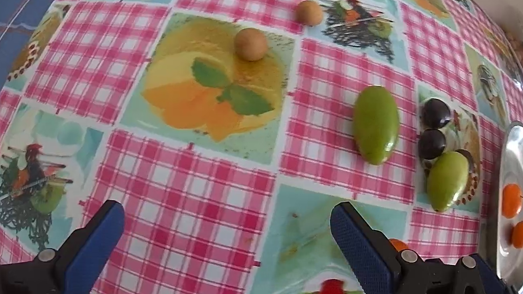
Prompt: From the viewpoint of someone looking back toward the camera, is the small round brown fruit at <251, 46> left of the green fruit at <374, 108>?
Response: No

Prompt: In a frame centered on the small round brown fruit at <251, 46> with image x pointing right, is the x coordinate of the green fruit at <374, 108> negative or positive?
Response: Positive

